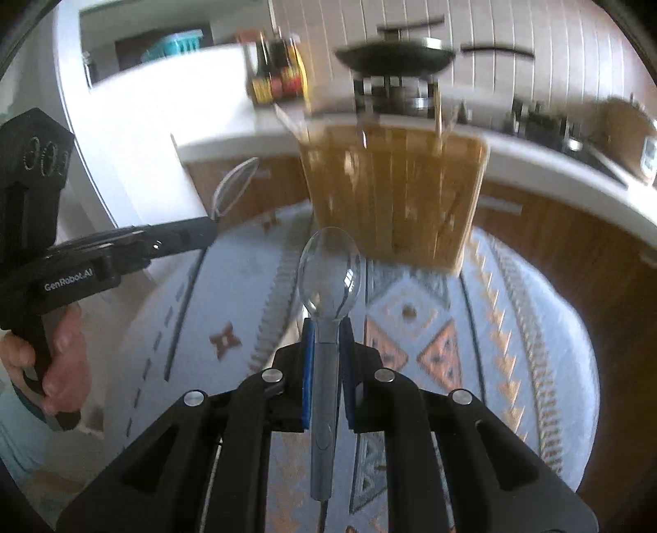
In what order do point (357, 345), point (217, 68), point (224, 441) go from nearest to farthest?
1. point (224, 441)
2. point (357, 345)
3. point (217, 68)

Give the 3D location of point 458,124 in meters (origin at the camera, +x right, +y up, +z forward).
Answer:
(0.231, 0.253, 0.352)

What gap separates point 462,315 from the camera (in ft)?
0.756

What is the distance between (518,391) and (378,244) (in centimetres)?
22.3

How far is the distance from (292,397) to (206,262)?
32.7 cm

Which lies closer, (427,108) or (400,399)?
(400,399)

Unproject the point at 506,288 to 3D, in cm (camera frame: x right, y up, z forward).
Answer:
(20.8, -2.5, 23.9)

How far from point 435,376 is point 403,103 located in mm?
562

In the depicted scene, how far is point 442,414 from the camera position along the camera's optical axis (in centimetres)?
6.2

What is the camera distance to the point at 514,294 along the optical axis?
0.231m

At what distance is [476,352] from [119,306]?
84.8cm

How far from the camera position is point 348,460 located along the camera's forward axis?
0.518ft

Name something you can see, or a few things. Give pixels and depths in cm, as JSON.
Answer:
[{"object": "pale patterned cloth", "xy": [472, 328], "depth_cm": 21.8}]

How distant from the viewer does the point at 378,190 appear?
23.2 centimetres

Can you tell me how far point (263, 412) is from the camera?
0.063 m

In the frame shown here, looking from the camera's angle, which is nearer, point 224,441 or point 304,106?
point 224,441

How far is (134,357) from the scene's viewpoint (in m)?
0.247

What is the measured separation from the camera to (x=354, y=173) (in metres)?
0.231
